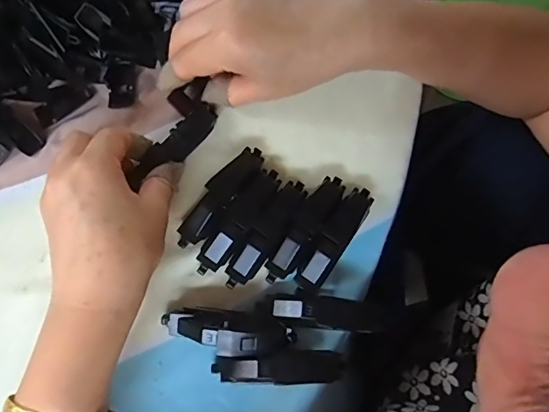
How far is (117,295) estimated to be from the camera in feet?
0.80

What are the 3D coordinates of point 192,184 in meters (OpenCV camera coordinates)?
(-0.057, -0.015, 0.326)

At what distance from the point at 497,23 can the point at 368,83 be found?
0.09m

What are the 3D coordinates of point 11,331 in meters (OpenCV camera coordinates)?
(-0.166, 0.079, 0.298)

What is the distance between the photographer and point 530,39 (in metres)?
0.30

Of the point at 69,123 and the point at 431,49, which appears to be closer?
the point at 431,49

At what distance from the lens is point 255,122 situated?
1.106 feet

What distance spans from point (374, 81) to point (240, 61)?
111mm

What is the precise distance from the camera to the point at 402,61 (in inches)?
11.78

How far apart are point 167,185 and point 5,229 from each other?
11.6 centimetres

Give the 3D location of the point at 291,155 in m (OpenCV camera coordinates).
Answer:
(0.012, -0.036, 0.333)

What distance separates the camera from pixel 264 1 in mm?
280

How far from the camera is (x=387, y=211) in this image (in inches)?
12.68

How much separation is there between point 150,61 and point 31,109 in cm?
9.2

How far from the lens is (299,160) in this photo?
333mm

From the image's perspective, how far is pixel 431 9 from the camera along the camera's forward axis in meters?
0.30

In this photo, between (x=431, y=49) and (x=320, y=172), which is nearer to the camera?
(x=431, y=49)

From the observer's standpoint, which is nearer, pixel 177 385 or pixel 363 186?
pixel 177 385

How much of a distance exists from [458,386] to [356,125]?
0.639 feet

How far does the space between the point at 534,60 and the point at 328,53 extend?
141mm

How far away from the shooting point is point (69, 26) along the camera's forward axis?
330 mm
